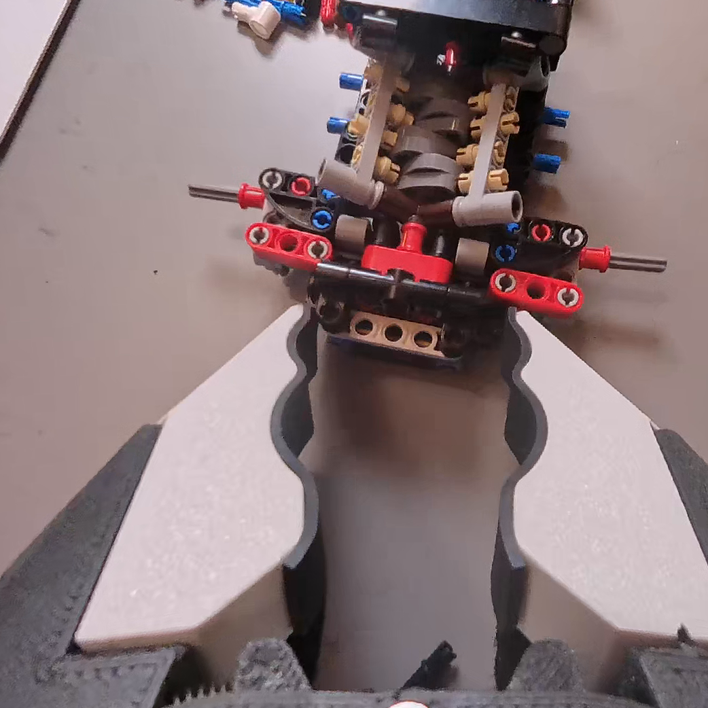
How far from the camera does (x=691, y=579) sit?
6.4 centimetres

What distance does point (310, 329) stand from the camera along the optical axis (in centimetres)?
12.6

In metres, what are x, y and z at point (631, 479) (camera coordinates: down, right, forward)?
(0.019, 0.043, 0.079)

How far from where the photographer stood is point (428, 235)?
0.493 feet

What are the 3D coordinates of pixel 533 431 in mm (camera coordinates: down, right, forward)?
(14, 33, 95)

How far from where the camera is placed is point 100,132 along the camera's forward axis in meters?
0.20

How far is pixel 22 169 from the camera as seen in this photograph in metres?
0.20

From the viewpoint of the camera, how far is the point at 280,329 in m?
0.12

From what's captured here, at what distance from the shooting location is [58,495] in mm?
169

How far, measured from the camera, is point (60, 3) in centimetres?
20.5

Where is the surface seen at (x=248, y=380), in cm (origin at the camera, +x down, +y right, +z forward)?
(0.5, -1.9, 10.7)

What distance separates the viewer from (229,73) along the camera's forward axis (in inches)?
7.62
